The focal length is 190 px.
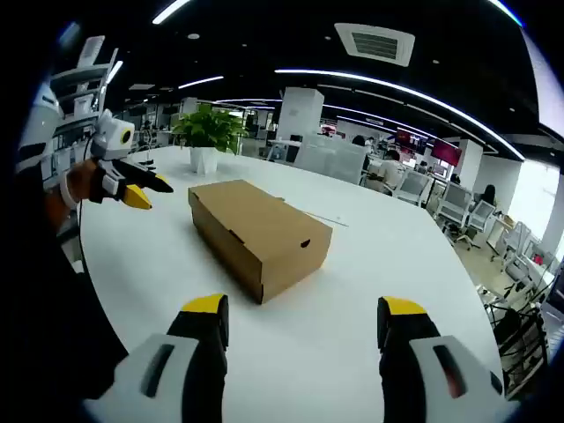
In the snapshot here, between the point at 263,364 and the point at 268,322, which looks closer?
the point at 263,364

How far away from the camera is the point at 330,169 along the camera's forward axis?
1.22 meters

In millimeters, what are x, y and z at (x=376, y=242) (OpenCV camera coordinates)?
(262, 88, 545)

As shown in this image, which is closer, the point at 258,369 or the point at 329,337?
the point at 258,369

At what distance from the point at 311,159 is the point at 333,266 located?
39.57 inches

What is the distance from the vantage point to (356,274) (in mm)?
391

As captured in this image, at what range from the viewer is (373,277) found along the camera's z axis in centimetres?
38.3

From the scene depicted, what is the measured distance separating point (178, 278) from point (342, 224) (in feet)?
1.81

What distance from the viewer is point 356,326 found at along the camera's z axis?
0.840ft

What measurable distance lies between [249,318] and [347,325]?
161mm

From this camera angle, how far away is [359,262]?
0.44m

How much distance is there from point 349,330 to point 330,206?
647mm

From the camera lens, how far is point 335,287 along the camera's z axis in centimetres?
34.7

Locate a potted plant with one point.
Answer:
(209, 134)

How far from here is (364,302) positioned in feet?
1.01

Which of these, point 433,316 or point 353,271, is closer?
point 433,316

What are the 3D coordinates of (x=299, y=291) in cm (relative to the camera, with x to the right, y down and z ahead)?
(0.9, 14.6, 33.4)

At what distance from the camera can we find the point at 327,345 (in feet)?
0.73
